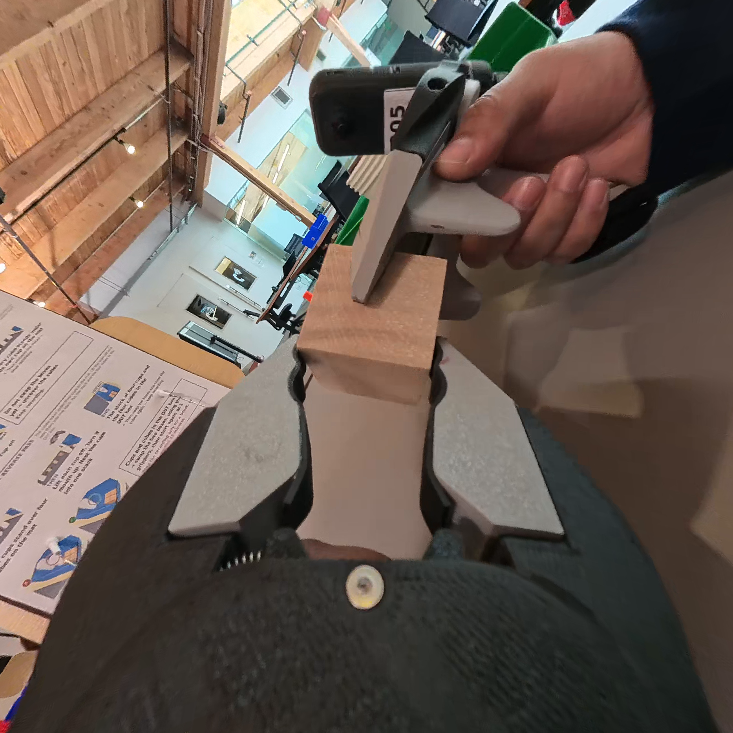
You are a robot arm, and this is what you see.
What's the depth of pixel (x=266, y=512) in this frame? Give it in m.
approx. 0.066 metres
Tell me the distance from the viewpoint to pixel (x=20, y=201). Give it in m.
approx. 3.118 metres
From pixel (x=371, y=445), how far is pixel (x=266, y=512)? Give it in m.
approx. 0.236 metres
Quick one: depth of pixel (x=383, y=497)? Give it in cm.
approx. 24.1 centimetres
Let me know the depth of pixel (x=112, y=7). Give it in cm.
approx. 310.3 centimetres
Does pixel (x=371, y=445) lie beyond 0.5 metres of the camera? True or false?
false
